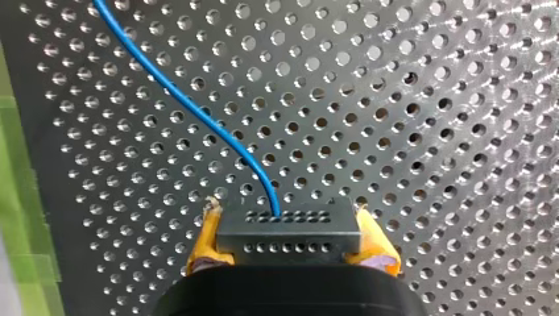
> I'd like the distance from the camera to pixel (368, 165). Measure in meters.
~0.275m
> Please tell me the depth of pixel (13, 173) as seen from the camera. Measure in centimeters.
~30.8cm
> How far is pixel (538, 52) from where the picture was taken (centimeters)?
~24.6cm
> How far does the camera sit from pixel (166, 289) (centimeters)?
~31.9cm
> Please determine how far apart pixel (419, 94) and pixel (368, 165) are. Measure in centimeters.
~5.7cm
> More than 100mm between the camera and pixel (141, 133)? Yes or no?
yes
